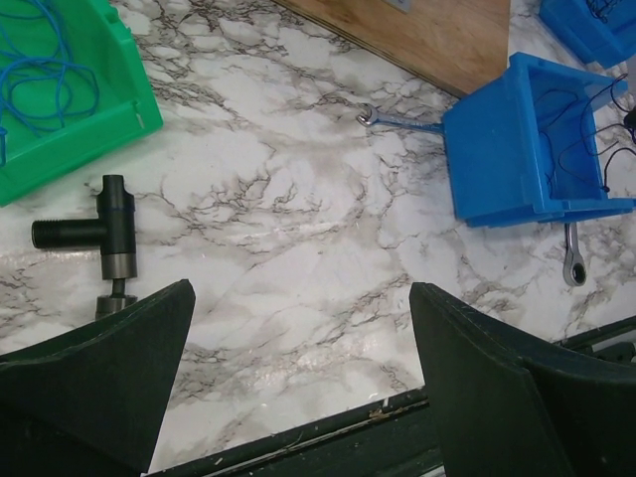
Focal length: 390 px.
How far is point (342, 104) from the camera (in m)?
0.405
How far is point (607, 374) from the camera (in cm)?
6.0
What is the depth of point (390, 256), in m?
0.406
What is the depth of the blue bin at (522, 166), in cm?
36.7
